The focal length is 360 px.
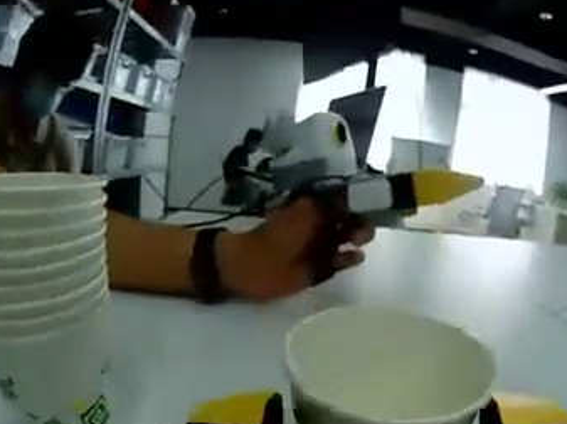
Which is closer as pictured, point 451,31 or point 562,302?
point 562,302

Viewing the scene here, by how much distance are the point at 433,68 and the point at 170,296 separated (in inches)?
206.96

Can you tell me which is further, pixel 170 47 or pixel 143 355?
pixel 170 47

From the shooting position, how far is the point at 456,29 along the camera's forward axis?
356.2 cm

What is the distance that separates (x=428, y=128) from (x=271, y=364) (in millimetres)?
5020

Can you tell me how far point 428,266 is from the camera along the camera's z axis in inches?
20.35

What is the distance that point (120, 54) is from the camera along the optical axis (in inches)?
83.11

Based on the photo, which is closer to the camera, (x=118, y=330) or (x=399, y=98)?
(x=118, y=330)

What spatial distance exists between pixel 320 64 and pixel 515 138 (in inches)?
193.57

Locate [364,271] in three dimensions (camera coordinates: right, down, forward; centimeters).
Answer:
(11.0, 8.3, 47.9)

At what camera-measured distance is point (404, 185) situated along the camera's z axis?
0.898 feet

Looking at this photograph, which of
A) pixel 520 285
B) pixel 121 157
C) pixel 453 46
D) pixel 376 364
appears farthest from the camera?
pixel 453 46

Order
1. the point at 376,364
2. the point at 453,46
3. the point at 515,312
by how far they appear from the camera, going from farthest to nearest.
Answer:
the point at 453,46 → the point at 515,312 → the point at 376,364

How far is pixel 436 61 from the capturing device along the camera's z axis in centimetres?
455.3

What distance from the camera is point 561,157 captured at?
14.788 feet

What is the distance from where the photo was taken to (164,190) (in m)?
3.94

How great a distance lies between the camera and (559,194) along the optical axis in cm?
337.2

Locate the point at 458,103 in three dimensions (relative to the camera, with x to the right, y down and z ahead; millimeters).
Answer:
(2467, -1644, 4596)

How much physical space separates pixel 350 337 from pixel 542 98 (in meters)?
6.27

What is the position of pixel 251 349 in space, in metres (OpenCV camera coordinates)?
(-0.028, 0.103, 0.261)

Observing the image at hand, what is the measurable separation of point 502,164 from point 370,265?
5.22 metres

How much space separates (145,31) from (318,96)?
9.003 feet

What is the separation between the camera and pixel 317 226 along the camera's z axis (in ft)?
1.09
